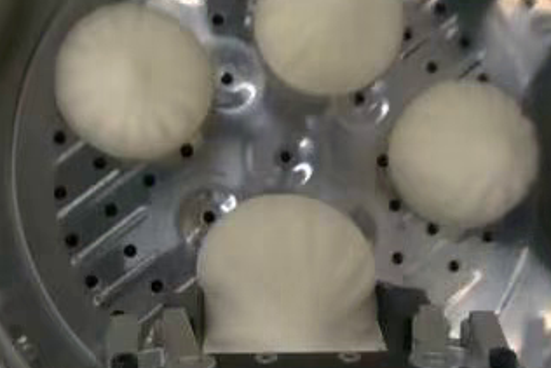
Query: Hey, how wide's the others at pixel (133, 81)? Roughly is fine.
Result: 7 centimetres.
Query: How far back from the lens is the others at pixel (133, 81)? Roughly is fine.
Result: 26 centimetres.
